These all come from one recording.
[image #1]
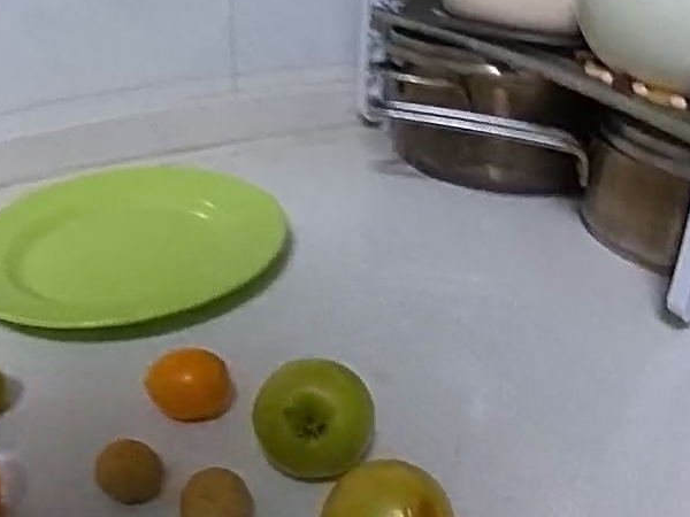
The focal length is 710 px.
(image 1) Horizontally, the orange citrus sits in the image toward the left.
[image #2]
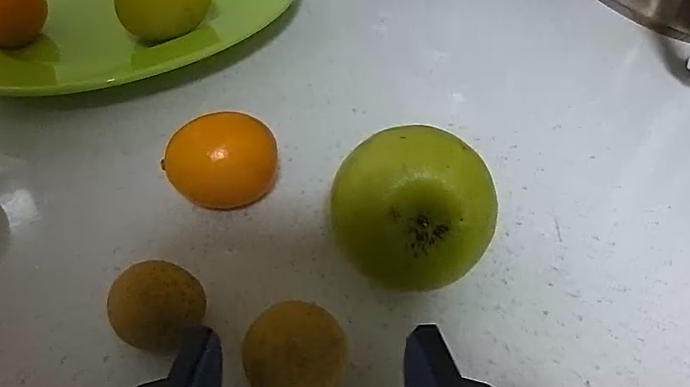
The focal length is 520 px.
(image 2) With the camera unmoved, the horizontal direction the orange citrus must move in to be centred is right.
